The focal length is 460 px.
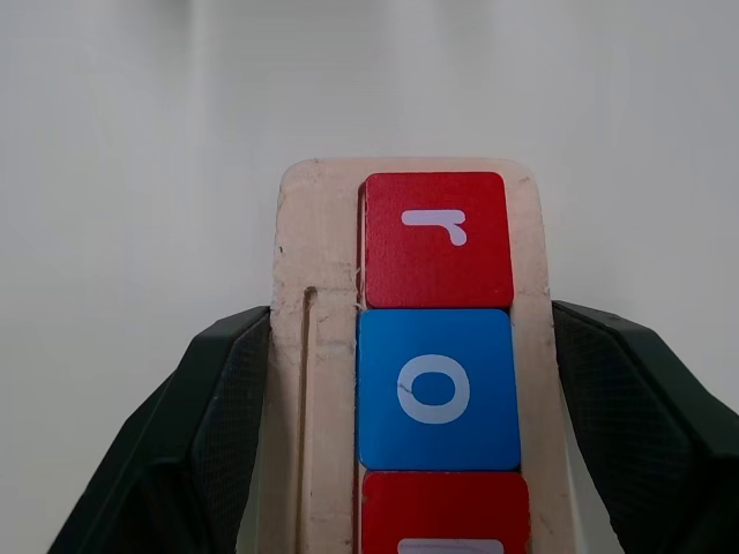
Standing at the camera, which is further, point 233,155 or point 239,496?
point 233,155

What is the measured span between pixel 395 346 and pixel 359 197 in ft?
0.110

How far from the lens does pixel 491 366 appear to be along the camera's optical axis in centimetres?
8.7

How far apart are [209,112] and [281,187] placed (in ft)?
0.189

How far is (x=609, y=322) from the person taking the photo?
0.080 meters

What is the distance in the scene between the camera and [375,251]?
0.307 feet

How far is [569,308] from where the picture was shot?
0.295ft

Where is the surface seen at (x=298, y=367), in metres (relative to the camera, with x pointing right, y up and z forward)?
(-0.013, -0.018, 0.089)

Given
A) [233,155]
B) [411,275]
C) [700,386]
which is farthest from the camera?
[233,155]

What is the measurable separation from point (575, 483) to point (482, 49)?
0.128 metres

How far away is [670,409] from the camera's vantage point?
6.3 cm

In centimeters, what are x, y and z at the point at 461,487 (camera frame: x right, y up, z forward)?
(1.7, -3.8, 8.1)

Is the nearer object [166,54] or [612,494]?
[612,494]

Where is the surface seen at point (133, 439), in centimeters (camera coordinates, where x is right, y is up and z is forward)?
(-3.1, -2.2, 6.2)

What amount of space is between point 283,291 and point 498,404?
47mm

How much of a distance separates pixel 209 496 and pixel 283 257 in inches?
1.89

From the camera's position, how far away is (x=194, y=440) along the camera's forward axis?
0.197ft

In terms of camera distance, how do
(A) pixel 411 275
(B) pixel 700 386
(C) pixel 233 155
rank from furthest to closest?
(C) pixel 233 155 > (A) pixel 411 275 > (B) pixel 700 386

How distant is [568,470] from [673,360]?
2.9 cm

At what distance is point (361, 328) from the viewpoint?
0.089m

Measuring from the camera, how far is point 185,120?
14.0cm

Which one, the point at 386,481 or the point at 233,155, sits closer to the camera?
the point at 386,481

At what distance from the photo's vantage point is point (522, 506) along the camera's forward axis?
0.262ft
